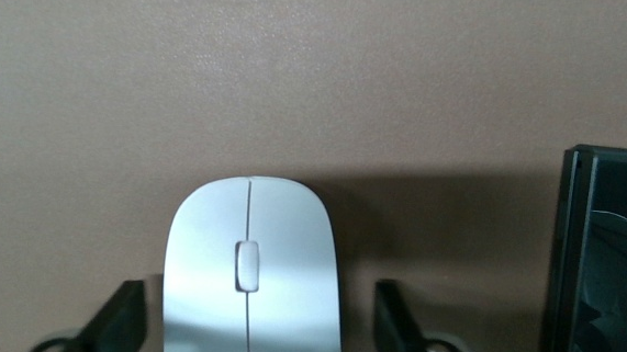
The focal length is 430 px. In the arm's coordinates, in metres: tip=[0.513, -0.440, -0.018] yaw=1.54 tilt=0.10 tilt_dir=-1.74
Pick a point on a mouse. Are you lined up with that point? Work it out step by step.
Mouse: at (253, 288)
Spot straight below the gripper: (260, 295)
Error right in the picture ≈ 0.003 m
Error up in the picture ≈ 0.015 m
Picture right, in the arm's axes = (cos(yaw), sin(yaw)) = (cos(1.54), sin(1.54)) = (0.031, 1.000)
Picture up, in the arm's axes = (-sin(yaw), cos(yaw)) = (-1.000, 0.031)
Move = error right × picture right + error up × picture up = 0.003 × (0.031, 1.000) + 0.015 × (-1.000, 0.031) = (-0.015, 0.003) m
Goal = tip + move = (0.513, -0.440) + (-0.015, 0.003) = (0.498, -0.437) m
Length of the move = √((-0.015)² + 0.003²) = 0.015 m
Lined up (within 0.02 m)? 0.015 < 0.02, so yes
